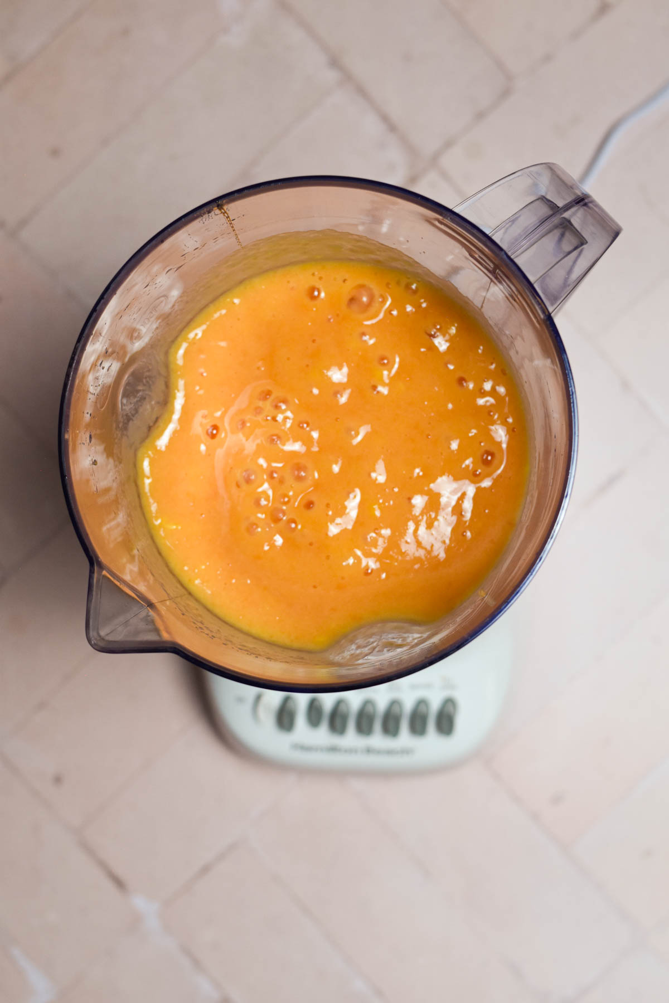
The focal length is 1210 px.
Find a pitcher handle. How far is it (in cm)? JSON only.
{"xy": [544, 225], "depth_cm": 36.0}
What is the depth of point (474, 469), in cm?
38.4
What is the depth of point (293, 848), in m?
0.480
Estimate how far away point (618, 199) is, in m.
0.461
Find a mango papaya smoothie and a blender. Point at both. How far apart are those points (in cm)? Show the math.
Mango papaya smoothie: pixel (333, 453), depth ≈ 38.7 cm
Blender: pixel (129, 394), depth ≈ 39.1 cm
Difference across the image ≈ 6.9 cm
Depth difference = 39.1 − 38.7 = 0.4 cm
Total distance = √(difference across the image² + depth difference²) = √(6.9² + 0.4²) = 6.9 cm
